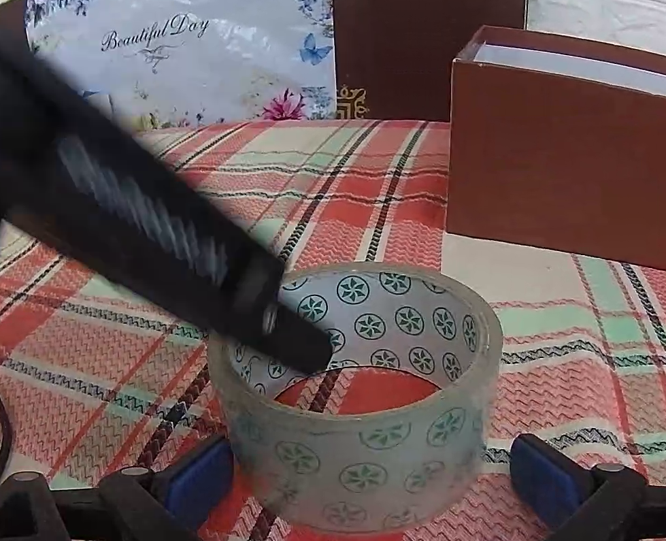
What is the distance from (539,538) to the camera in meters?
0.121

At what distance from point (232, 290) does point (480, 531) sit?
0.102 m

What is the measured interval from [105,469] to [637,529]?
0.539 feet

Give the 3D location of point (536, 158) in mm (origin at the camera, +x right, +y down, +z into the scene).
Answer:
(109, -63, 256)

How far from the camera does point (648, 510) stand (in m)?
0.072

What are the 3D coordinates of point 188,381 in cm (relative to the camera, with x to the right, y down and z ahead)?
(-6.0, 4.4, 19.9)

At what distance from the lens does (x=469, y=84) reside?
24.7 centimetres

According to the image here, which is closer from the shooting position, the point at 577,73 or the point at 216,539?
the point at 216,539

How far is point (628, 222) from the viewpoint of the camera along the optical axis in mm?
253

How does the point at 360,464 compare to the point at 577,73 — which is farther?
the point at 577,73

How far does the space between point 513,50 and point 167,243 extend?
1.297ft

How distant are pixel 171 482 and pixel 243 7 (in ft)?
1.878

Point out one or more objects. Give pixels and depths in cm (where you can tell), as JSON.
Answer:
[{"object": "dark brown board", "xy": [426, 14], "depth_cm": 49.3}, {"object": "open brown box", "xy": [644, 184], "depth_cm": 23.6}, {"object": "clear tape roll", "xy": [365, 409]}, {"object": "black cable", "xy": [5, 424]}]

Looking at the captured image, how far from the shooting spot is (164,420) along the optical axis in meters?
0.178

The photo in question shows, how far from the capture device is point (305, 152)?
453 millimetres

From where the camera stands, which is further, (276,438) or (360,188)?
(360,188)

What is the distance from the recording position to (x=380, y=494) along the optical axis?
0.116m

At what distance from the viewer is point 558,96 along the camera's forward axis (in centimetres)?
23.0
